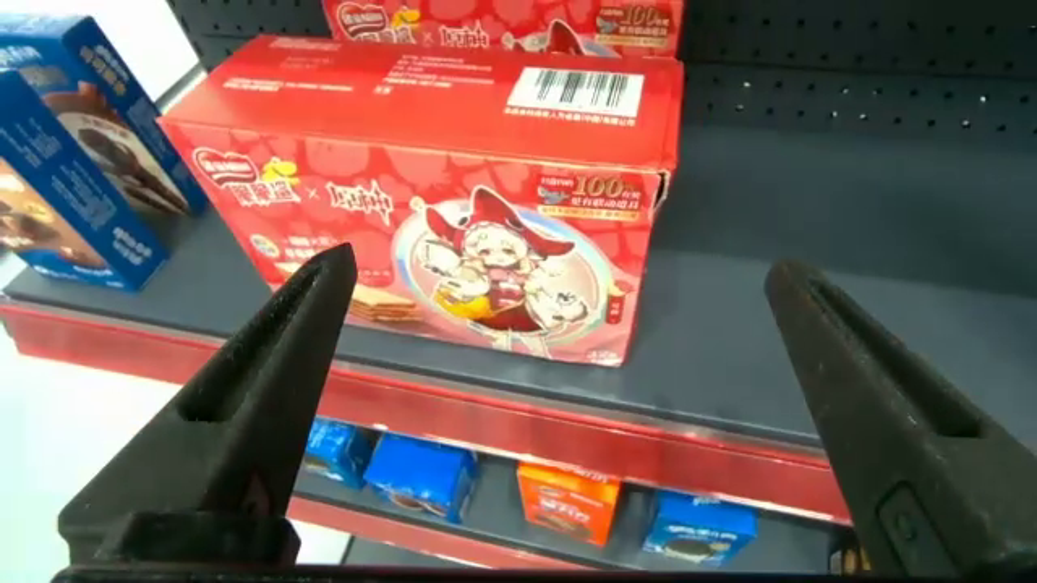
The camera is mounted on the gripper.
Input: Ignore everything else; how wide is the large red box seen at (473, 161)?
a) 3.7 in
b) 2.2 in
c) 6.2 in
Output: c) 6.2 in
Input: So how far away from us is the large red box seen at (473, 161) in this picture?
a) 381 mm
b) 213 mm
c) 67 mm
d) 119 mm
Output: b) 213 mm
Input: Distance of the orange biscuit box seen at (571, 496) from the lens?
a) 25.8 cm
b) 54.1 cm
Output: b) 54.1 cm
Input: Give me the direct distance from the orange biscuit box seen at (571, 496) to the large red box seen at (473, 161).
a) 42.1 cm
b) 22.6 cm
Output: a) 42.1 cm
